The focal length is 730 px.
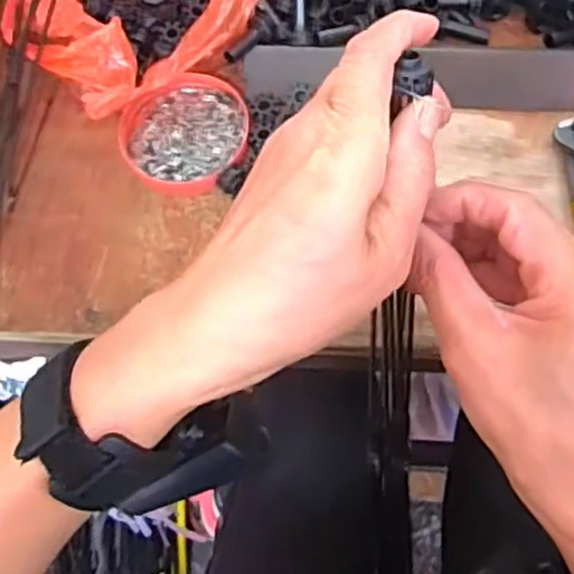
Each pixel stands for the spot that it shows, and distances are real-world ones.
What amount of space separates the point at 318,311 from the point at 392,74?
8.6 centimetres

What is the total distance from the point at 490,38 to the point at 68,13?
28.2 cm

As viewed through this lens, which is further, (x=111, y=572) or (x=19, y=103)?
(x=111, y=572)

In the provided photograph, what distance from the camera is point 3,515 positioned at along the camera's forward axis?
263mm

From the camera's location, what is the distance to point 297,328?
0.24 meters

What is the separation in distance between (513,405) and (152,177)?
0.27m

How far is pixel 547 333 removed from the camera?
0.853 ft

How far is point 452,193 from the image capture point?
28.1 cm

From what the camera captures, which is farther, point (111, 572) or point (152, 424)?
point (111, 572)

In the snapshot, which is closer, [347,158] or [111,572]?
[347,158]

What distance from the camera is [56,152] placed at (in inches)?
18.71

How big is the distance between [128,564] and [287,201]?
0.92 m

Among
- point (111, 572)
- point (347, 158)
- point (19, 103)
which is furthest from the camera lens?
point (111, 572)

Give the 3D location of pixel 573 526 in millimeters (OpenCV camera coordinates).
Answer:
(105, 87, 270)

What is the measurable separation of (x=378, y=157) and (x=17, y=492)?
0.17 meters

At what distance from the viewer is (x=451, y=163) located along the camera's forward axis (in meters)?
0.46

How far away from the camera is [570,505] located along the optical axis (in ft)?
0.88

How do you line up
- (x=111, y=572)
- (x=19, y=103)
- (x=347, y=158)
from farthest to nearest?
1. (x=111, y=572)
2. (x=19, y=103)
3. (x=347, y=158)

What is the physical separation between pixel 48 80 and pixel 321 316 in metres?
0.33

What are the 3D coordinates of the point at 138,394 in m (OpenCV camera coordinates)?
(-0.050, 0.036, 0.250)

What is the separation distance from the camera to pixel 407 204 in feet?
0.81

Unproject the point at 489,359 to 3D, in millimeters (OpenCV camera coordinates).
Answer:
(75, 26, 269)

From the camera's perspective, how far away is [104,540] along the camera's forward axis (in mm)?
1013
